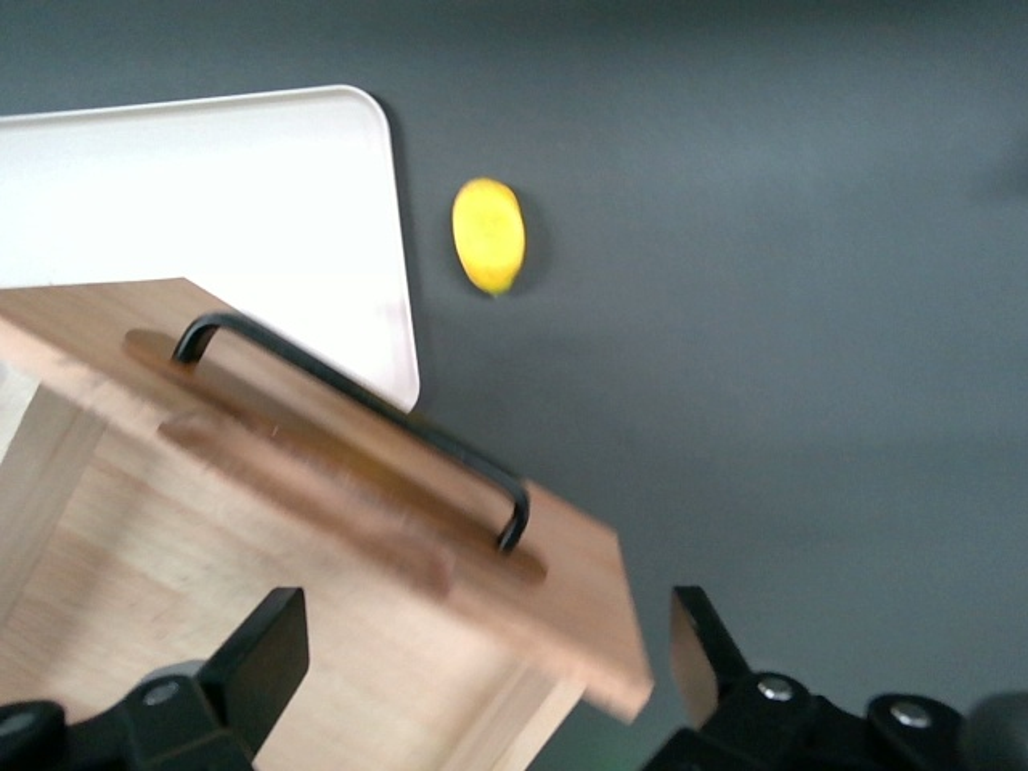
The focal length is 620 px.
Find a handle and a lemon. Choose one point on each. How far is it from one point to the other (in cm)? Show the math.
Handle: pixel (195, 341), depth ≈ 20.0 cm
Lemon: pixel (487, 212), depth ≈ 46.0 cm
Gap in the image plane ≈ 14.0 cm
Depth gap = 46.0 - 20.0 = 26.0 cm
Total distance = √(gap in the image plane² + depth gap²) = √(14.0² + 26.0²) = 29.5 cm
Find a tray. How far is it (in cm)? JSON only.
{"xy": [259, 196], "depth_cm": 49.8}
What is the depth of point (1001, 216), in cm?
48.5
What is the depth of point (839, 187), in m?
0.484
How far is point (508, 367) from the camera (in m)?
0.530
